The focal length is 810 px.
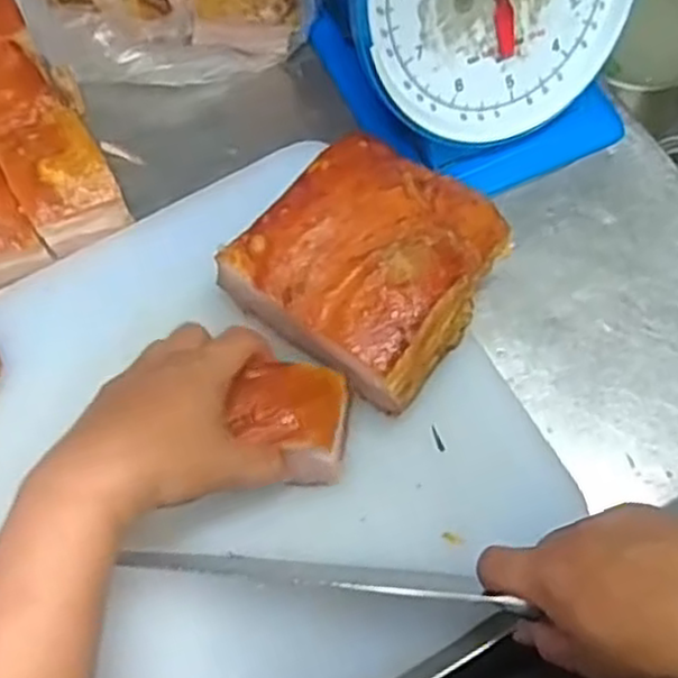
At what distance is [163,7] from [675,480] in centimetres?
52.7

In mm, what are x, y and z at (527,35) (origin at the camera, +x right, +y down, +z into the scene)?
(128, -204, 557)

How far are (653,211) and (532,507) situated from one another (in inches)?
9.80

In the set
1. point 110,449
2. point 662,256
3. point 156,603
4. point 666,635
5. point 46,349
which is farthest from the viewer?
point 662,256

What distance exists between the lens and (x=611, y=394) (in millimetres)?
548

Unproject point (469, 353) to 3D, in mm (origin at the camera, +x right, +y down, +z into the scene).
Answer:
(86, 10, 526)

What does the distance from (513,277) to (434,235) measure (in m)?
0.116

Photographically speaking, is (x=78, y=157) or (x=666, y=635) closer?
(x=666, y=635)

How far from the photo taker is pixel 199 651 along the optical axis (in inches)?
17.87

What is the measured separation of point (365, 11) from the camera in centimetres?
51.0

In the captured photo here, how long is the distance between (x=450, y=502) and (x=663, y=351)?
0.193 m

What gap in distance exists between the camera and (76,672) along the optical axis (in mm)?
337

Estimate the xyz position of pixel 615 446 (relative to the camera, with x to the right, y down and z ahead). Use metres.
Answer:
(0.185, 0.072, 0.532)

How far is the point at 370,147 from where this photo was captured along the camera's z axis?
531mm

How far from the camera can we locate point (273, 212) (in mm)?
495

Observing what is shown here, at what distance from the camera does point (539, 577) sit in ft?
1.206

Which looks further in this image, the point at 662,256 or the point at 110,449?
the point at 662,256

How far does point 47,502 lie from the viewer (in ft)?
1.139

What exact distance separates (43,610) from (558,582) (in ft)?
0.730

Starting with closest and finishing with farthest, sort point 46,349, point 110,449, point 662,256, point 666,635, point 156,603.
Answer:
point 666,635 < point 110,449 < point 156,603 < point 46,349 < point 662,256

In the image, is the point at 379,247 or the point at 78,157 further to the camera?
the point at 78,157

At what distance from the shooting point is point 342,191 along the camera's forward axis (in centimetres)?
49.7

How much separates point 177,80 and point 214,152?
0.203ft
